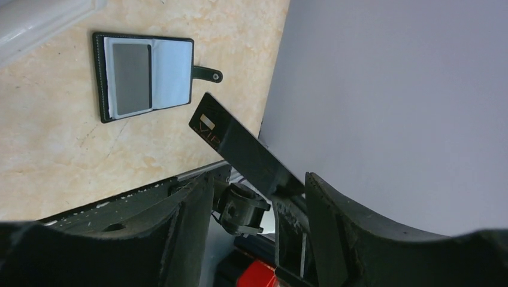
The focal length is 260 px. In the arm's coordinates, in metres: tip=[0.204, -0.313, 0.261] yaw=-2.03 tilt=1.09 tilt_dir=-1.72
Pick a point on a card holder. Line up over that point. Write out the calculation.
Card holder: at (147, 71)
Where the gripper would land: (35, 93)
Error right in the picture ≈ 0.121 m
Error up in the picture ≈ -0.010 m (measured parallel to the ground, though from here the point appears above the landing spot)
Picture right, in the arm's axes = (cos(yaw), sin(yaw)) = (cos(-2.03), sin(-2.03)) = (-0.443, -0.896)
Picture up, in the arm's axes = (-sin(yaw), cos(yaw)) = (0.896, -0.443)
Move = error right × picture right + error up × picture up = 0.121 × (-0.443, -0.896) + (-0.010) × (0.896, -0.443) = (-0.063, -0.104) m
Goal = tip + move = (0.204, -0.313) + (-0.063, -0.104) = (0.141, -0.417) m
Length of the move = √((-0.063)² + (-0.104)²) = 0.122 m
Lined up before the move (within 0.02 m)? 0.122 ≥ 0.02, so no
